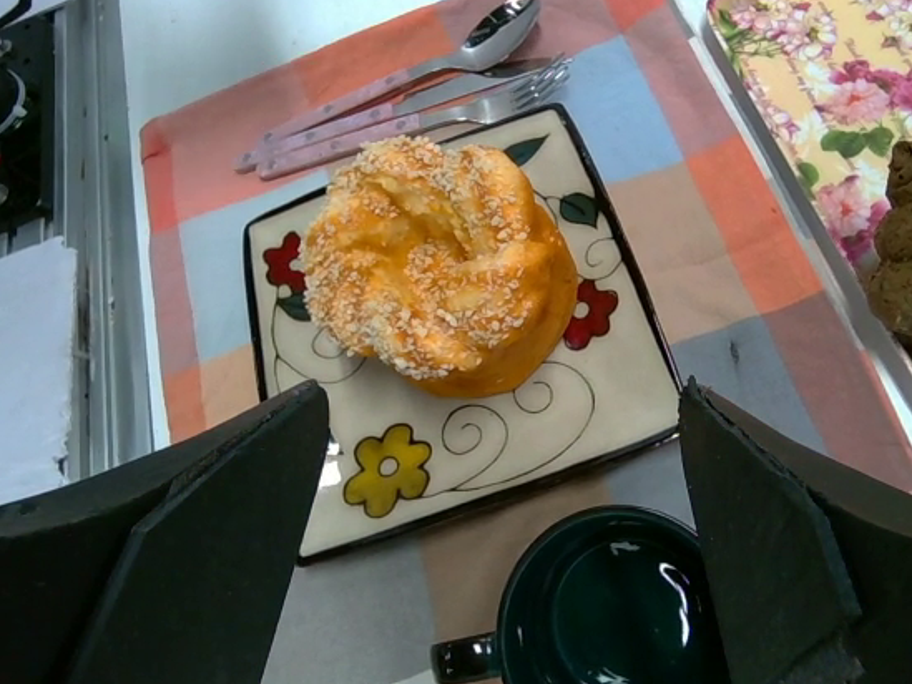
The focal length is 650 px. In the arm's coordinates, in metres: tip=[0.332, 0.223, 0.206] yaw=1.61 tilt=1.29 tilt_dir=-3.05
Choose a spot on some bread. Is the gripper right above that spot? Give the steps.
Bread: at (439, 271)
Going straight down, the gripper lands at: (581, 503)
Error right in the picture ~ -0.059 m
Error up in the picture ~ 0.101 m
Picture right, in the arm's axes = (cos(yaw), sin(yaw)) = (cos(1.61), sin(1.61)) = (-0.039, 0.999)
Picture up, in the arm's axes = (-sin(yaw), cos(yaw)) = (-0.999, -0.039)
Move = error right * picture right + error up * picture up = -0.059 * (-0.039, 0.999) + 0.101 * (-0.999, -0.039) = (-0.099, -0.063) m
Goal = tip + move = (0.332, 0.223) + (-0.099, -0.063) = (0.233, 0.160) m
Length of the move = sqrt((-0.099)**2 + (-0.063)**2) = 0.117 m
Lined up (within 0.02 m)? 0.117 >= 0.02, so no
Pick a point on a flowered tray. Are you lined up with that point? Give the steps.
Flowered tray: at (882, 35)
Going straight down, the gripper lands at: (581, 503)
Error right in the picture ~ 0.184 m
Error up in the picture ~ 0.260 m
Picture right, in the arm's axes = (cos(yaw), sin(yaw)) = (cos(1.61), sin(1.61)) = (-0.039, 0.999)
Picture up, in the arm's axes = (-sin(yaw), cos(yaw)) = (-0.999, -0.039)
Move = error right * picture right + error up * picture up = 0.184 * (-0.039, 0.999) + 0.260 * (-0.999, -0.039) = (-0.267, 0.174) m
Goal = tip + move = (0.332, 0.223) + (-0.267, 0.174) = (0.065, 0.397) m
Length of the move = sqrt((-0.267)**2 + 0.174**2) = 0.319 m
Lined up (within 0.02 m)? 0.319 >= 0.02, so no
